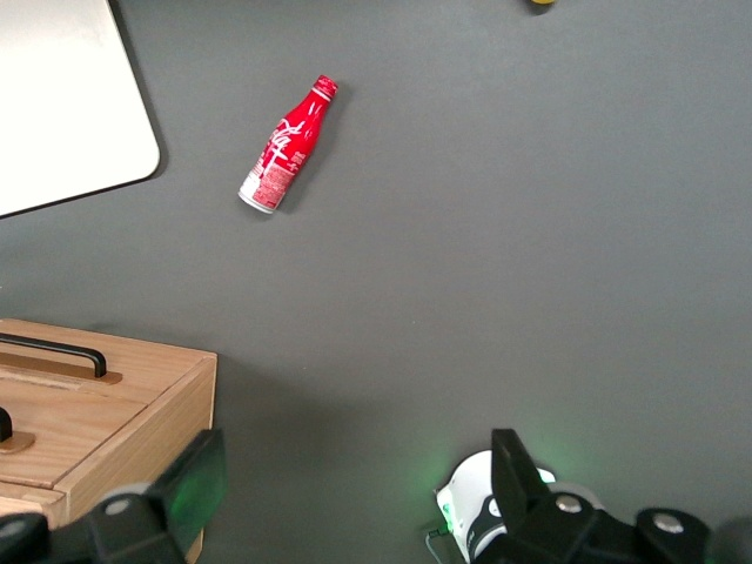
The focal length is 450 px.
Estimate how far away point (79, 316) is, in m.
0.678
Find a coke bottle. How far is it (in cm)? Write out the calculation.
Pixel: (284, 146)
Endpoints: (254, 207), (330, 78)
Span in pixels = √((330 - 254)² + (207 - 78)²) = 150 px
Physical span ≈ 18.8 cm
Depth = focal length · physical span / span in pixels = 450 · 18.8 / 150 = 56.4 cm
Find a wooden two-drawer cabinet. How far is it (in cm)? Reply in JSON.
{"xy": [95, 424], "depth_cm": 46.1}
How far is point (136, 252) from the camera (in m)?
0.654
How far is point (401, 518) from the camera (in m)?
0.742
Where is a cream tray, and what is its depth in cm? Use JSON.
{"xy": [59, 106], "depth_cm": 61.3}
